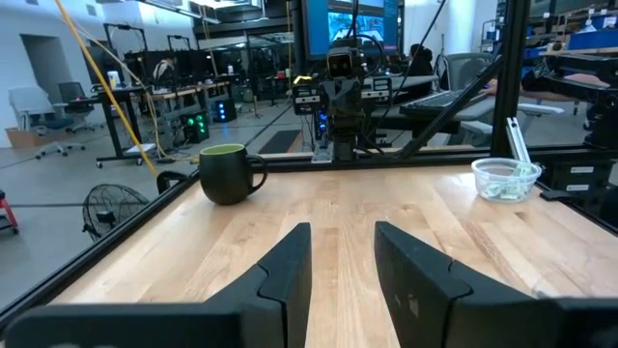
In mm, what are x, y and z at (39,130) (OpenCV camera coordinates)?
(-3888, -672, 4412)

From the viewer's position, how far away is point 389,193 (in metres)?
0.61

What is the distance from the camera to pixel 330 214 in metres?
0.55

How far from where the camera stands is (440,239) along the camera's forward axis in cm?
44.6

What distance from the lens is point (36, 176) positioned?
136.66 inches

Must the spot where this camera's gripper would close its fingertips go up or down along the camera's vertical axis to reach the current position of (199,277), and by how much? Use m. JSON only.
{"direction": "down", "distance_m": 0.111}

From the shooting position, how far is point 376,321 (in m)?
0.32

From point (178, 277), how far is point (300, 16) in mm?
1032

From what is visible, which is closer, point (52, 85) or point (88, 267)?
point (88, 267)

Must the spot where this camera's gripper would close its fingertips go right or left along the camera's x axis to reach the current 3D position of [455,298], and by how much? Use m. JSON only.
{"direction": "right", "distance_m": 0.017}

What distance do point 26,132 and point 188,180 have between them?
17.036ft

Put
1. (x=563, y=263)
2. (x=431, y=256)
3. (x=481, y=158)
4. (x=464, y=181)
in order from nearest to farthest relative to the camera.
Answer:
(x=431, y=256) → (x=563, y=263) → (x=464, y=181) → (x=481, y=158)

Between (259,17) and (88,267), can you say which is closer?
(88,267)

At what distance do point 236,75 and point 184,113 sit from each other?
48.97 inches

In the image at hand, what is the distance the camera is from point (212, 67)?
4.65 metres

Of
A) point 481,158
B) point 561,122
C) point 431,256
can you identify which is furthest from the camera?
point 561,122

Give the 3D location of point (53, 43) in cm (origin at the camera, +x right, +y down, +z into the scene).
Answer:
(-393.2, -204.2, 471.4)

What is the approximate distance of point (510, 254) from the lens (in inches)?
15.79

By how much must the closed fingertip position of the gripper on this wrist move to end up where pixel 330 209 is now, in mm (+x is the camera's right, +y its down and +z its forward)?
(24, 39, 453)

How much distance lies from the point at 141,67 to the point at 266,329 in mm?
4282

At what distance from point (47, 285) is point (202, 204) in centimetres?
27.2

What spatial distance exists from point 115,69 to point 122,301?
13.849 ft

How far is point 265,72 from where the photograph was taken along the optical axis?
16.440 feet

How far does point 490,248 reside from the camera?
41.5 cm

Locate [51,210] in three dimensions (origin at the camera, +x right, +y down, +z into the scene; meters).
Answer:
(-2.203, 0.280, 2.621)

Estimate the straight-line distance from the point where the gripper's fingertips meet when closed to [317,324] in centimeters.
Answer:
24.6

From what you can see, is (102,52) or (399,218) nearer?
(399,218)
